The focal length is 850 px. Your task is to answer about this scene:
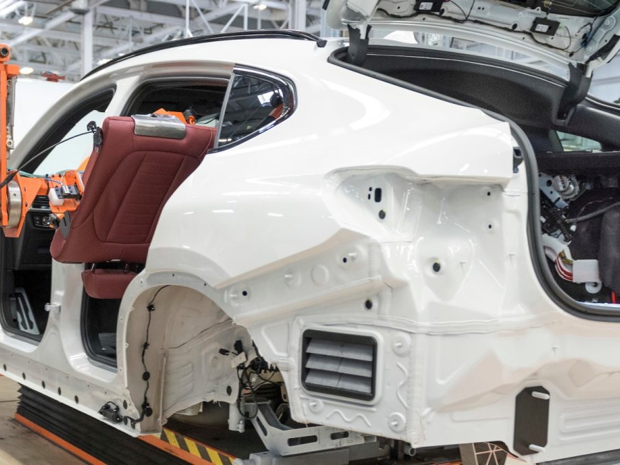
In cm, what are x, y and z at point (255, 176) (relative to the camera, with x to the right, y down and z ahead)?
(-14, -14, 209)

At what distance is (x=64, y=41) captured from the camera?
19458 millimetres

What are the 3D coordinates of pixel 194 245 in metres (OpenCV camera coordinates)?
(-0.30, 0.03, 2.19)

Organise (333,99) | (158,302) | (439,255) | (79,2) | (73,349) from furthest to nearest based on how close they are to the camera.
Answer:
1. (79,2)
2. (73,349)
3. (158,302)
4. (333,99)
5. (439,255)

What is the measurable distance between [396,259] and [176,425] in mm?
1675

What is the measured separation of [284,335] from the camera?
79.6 inches

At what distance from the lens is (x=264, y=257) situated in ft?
6.52

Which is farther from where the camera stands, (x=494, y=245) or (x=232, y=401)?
(x=232, y=401)

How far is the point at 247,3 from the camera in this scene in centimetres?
1133

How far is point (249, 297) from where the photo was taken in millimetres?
2069

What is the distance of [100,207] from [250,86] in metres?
0.71

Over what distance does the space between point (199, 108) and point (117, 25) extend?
1433 centimetres

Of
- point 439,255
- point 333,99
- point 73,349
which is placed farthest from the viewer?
point 73,349

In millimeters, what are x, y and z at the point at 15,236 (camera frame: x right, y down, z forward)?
(-1099, 14, 3081)

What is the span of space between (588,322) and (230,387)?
41.5 inches

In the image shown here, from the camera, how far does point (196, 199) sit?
7.27ft

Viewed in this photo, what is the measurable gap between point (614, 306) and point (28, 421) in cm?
297

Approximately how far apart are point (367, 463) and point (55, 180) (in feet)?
4.83

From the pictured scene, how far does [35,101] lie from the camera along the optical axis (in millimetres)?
6218

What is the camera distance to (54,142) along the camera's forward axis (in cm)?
381

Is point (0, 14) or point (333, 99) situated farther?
point (0, 14)

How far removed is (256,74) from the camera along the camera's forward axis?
7.97 ft

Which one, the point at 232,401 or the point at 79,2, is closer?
the point at 232,401
